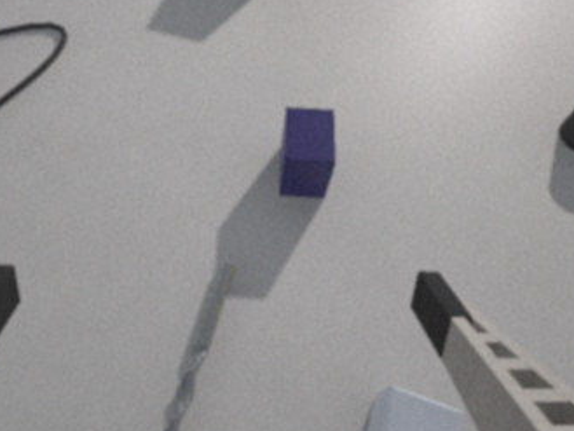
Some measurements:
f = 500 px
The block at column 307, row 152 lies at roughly 26cm from the camera.
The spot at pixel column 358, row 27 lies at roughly 36cm from the camera.
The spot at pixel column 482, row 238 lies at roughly 29cm from the camera.
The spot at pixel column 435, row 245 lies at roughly 28cm from the camera.
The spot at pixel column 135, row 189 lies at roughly 28cm from the camera.
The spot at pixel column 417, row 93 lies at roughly 33cm from the camera.
